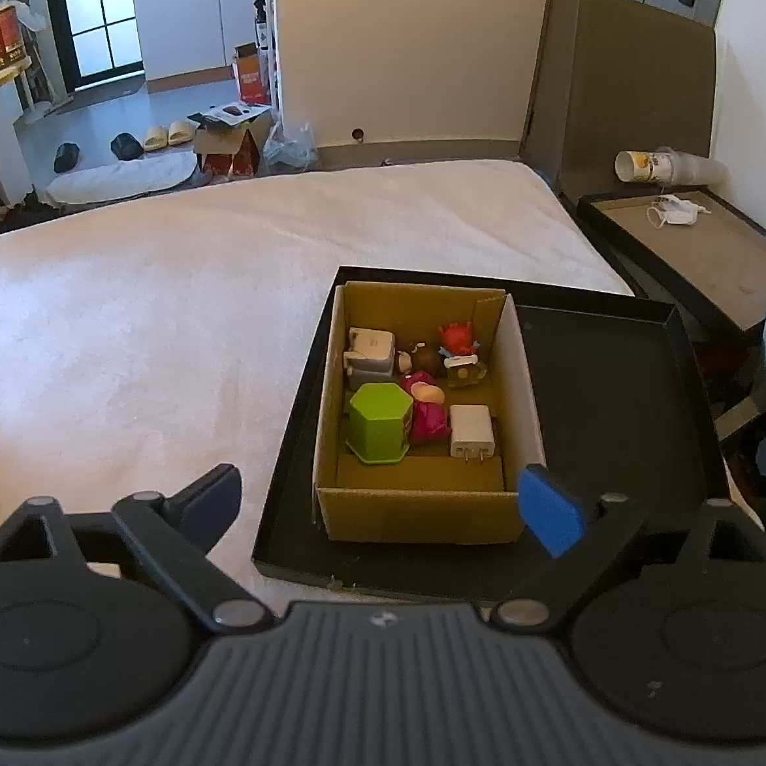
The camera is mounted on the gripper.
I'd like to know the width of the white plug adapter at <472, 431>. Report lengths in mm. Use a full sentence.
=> Measured across, the white plug adapter at <472, 431> comes to 32 mm.
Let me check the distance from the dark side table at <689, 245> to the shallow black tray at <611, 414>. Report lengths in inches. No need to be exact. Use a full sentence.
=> The dark side table at <689, 245> and the shallow black tray at <611, 414> are 16 in apart.
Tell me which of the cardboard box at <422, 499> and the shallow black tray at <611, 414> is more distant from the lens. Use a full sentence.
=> Between the shallow black tray at <611, 414> and the cardboard box at <422, 499>, the one that lies farther from the camera is the shallow black tray.
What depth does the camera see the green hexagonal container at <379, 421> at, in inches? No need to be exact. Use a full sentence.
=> The green hexagonal container at <379, 421> lies at roughly 13 in from the camera.
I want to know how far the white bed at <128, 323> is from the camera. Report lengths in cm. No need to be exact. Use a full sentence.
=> The camera sees the white bed at <128, 323> at a depth of 47 cm.
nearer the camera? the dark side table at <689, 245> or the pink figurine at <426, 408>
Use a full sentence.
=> Between the dark side table at <689, 245> and the pink figurine at <426, 408>, the one closer to the camera is the pink figurine.
